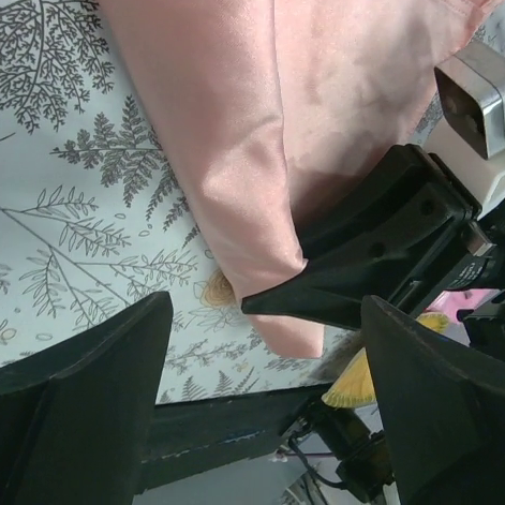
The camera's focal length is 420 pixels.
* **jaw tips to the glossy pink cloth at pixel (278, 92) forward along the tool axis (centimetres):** 5.9
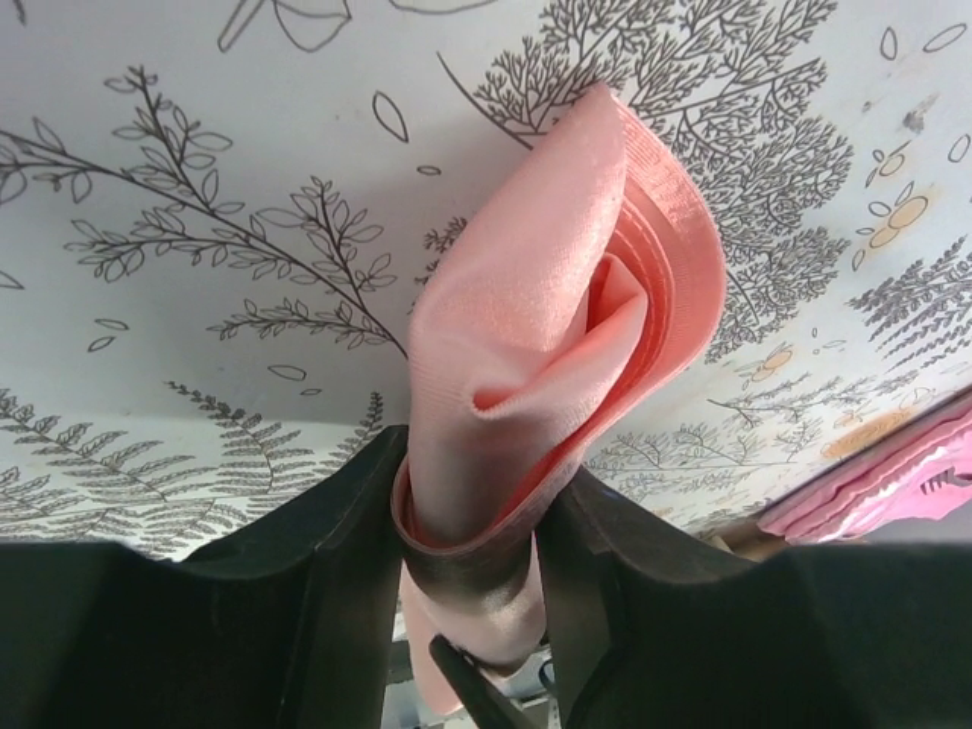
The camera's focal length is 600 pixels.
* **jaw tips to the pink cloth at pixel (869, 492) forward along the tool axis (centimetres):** 7.4
